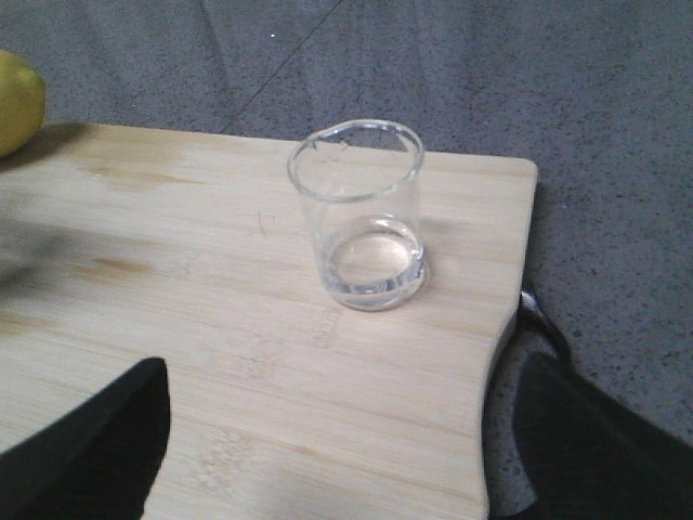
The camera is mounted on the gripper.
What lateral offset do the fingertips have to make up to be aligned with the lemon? Laterally, the lemon lies away from the gripper tips by 19.0 cm to the left.
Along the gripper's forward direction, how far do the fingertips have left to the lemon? The forward offset of the lemon from the gripper's fingertips along the tool axis is 23.2 cm.
